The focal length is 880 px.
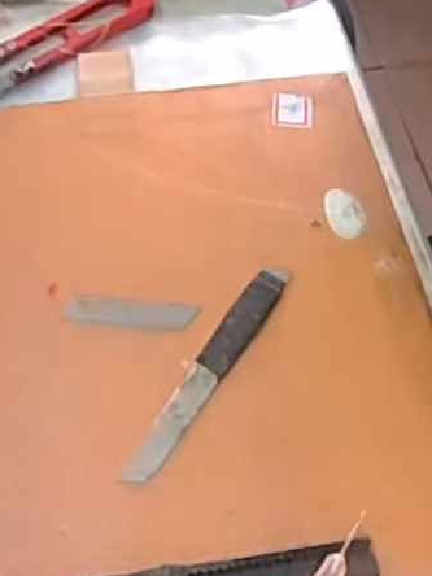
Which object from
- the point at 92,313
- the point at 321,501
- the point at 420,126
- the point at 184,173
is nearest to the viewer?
the point at 321,501

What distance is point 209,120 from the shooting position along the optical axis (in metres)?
0.317

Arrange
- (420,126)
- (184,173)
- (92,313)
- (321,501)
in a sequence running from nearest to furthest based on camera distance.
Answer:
(321,501) → (92,313) → (184,173) → (420,126)

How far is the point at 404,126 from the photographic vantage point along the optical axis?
3.953ft

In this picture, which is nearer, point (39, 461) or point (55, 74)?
point (39, 461)

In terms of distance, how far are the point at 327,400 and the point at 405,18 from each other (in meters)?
1.143

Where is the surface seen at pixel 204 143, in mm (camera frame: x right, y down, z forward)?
(-4, -52, 311)

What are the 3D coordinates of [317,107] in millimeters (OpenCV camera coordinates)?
(37, -67, 320)

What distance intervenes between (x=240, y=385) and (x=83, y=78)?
0.448ft

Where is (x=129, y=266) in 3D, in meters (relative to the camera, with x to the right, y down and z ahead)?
(-0.028, -0.007, 0.282)

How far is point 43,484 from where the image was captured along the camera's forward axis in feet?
0.813

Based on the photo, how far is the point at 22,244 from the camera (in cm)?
28.3

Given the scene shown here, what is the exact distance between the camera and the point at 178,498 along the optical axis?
245mm

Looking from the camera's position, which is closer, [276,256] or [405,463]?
[405,463]

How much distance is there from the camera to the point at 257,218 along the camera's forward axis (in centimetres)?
29.3

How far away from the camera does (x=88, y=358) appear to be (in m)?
0.266

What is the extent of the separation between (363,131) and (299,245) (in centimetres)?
5.9

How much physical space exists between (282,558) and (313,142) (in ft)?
0.475

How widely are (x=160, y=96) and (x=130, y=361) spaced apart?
108 millimetres

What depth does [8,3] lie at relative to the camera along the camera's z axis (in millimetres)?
345

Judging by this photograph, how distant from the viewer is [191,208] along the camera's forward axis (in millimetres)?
294

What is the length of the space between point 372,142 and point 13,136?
13.0 centimetres
